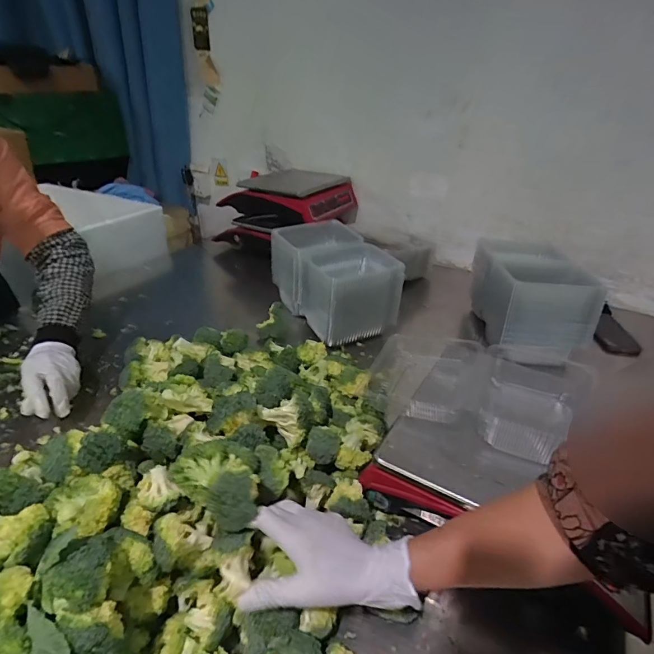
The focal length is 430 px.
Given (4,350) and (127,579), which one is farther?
(4,350)

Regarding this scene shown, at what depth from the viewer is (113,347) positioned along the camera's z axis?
0.877 metres

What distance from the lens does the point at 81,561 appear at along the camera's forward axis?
33.6cm

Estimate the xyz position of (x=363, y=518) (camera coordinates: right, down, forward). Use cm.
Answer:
(4.3, 22.7, 51.3)

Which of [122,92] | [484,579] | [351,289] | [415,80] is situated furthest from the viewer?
[122,92]

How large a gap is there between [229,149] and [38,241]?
3.122 ft

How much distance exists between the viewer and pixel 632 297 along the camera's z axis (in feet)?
3.475

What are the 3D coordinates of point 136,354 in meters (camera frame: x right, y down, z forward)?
(-0.358, 0.051, 0.812)

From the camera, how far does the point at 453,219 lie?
1.192m

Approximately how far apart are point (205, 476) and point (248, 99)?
144.4 cm

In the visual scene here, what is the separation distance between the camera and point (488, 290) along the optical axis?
94.8 cm

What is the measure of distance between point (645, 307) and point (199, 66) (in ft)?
5.382

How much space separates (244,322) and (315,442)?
0.828 metres

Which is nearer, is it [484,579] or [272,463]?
[484,579]

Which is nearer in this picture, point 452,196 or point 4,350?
point 4,350

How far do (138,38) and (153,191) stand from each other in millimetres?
566

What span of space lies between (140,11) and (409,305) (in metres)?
1.539

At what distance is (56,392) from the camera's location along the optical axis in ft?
2.134

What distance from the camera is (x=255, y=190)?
120.7 cm

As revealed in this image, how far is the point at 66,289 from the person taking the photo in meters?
0.802

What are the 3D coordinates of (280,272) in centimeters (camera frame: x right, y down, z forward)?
(-10.9, -12.8, 101.6)

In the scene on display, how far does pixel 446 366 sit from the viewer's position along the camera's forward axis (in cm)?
64.7

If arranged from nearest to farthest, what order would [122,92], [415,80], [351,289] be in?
[351,289], [415,80], [122,92]
